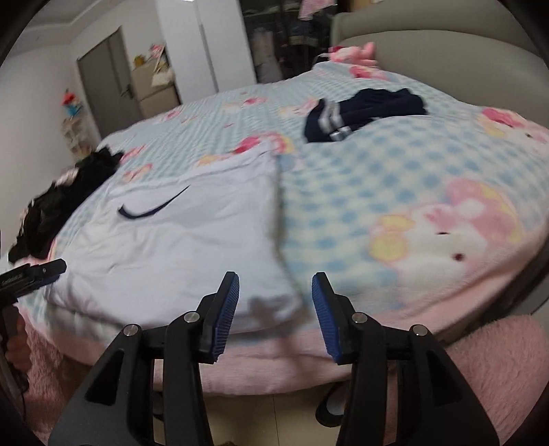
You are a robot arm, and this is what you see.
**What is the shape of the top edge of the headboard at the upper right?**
Curved

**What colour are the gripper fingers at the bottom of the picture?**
The gripper fingers are black.

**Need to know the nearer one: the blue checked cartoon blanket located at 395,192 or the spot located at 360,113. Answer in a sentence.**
Of the blue checked cartoon blanket located at 395,192 and the spot located at 360,113, the shallower in depth is the blue checked cartoon blanket.

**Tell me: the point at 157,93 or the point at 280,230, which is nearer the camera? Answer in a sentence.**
The point at 157,93 and the point at 280,230 differ in depth, and the closer of them is the point at 280,230.

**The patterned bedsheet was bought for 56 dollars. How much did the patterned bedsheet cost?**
56 dollars

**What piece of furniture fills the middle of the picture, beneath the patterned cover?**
A bed

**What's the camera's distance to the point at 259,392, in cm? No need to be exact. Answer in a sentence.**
The scene depth at the point at 259,392 is 13 cm.

